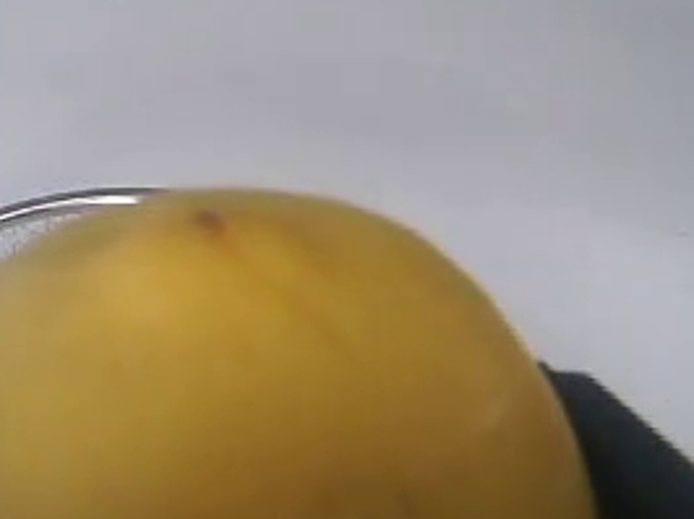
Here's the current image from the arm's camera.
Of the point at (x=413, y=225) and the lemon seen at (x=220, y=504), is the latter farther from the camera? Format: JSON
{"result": false}
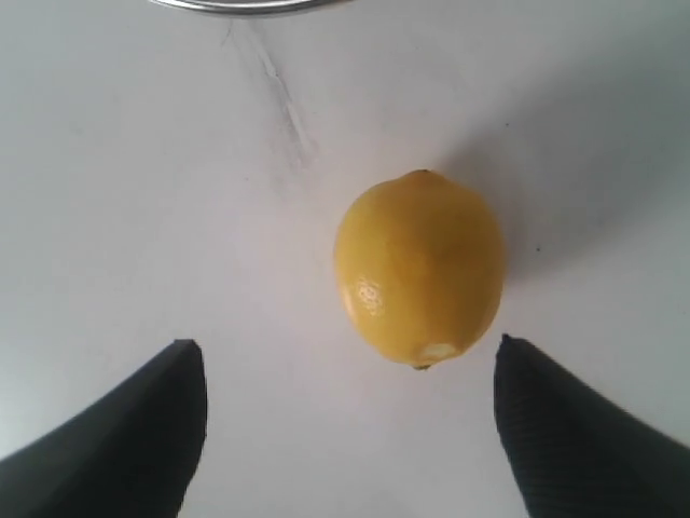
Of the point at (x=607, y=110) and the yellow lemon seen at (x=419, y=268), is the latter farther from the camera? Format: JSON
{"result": false}
